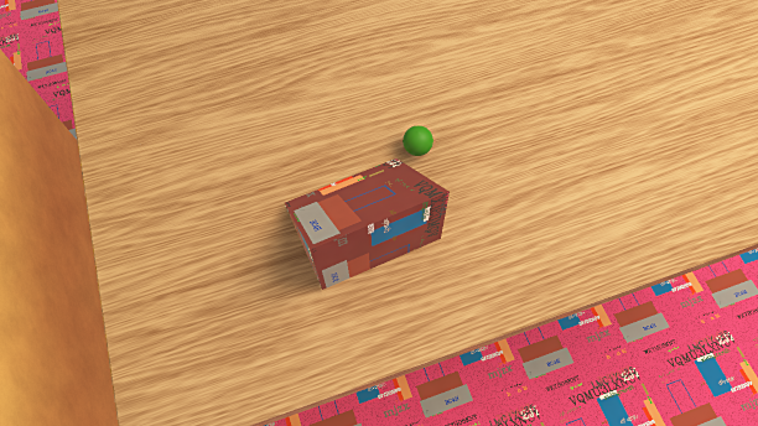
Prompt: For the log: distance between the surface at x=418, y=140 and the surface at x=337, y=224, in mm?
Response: 184 millimetres

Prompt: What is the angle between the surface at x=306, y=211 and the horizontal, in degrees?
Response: 43 degrees

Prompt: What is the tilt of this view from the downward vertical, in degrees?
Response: 27 degrees

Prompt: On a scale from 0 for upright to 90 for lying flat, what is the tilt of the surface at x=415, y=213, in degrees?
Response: 1 degree

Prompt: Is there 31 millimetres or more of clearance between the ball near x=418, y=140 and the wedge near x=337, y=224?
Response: nope

